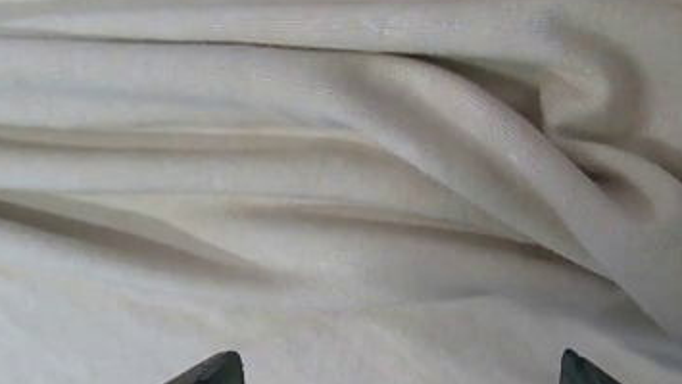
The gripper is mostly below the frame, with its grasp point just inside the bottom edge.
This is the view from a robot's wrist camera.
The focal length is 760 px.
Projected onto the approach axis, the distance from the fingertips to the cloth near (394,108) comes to 5 centimeters.
